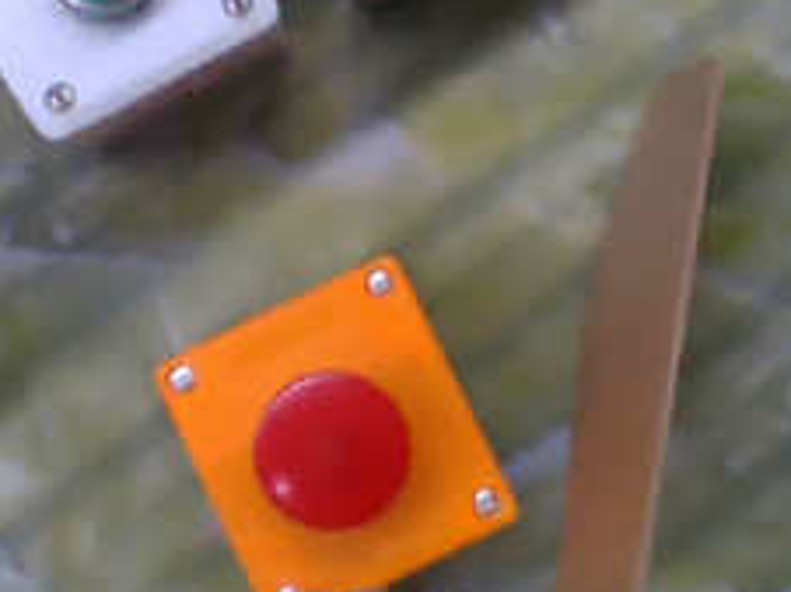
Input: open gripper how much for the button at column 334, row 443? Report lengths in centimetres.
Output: Roughly 3.9cm.
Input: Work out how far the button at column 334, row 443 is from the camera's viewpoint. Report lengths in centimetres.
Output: It's about 39.1cm away.
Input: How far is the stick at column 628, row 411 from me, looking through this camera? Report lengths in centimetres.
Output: Approximately 39.8cm.
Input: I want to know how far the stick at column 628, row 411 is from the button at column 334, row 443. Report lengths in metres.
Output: Roughly 0.074m in a straight line.
